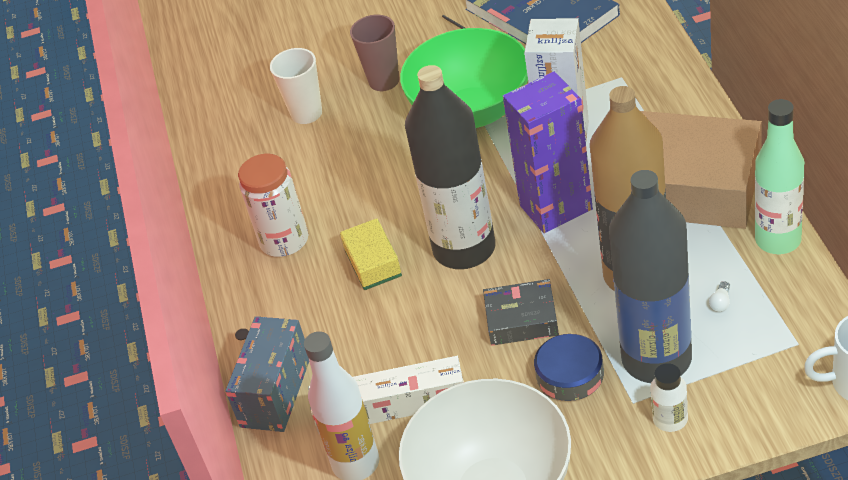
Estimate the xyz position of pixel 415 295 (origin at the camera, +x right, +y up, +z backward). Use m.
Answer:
(-0.011, -0.074, -2.036)

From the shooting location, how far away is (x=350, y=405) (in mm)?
1748

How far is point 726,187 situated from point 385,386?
519 mm

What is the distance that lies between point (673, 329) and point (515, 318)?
0.741ft

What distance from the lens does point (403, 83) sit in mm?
2232

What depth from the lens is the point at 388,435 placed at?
74.14 inches

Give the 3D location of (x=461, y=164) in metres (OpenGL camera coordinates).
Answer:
(0.047, 0.095, -1.922)

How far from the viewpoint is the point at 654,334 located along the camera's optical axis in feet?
5.918

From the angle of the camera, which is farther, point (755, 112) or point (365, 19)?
point (755, 112)

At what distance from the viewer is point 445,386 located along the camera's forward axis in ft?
6.121

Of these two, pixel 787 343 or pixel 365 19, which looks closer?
pixel 787 343

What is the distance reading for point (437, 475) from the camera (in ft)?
5.937

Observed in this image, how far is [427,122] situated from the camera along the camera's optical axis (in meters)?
1.883

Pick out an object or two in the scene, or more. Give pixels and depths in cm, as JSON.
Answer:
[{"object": "box", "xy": [520, 312], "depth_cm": 194.7}, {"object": "mug", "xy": [838, 361], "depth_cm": 178.4}]

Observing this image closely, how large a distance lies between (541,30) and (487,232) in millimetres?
288

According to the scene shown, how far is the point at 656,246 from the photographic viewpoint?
1.702m

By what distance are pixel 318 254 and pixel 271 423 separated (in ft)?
0.993

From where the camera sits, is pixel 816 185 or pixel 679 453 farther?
pixel 816 185
